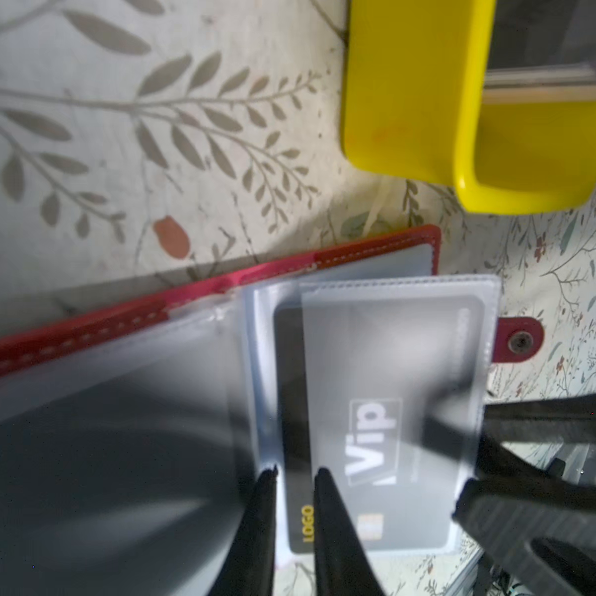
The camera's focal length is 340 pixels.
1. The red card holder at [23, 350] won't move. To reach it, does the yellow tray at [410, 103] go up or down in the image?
Down.
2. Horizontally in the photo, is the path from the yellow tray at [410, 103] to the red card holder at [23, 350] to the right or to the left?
Left.
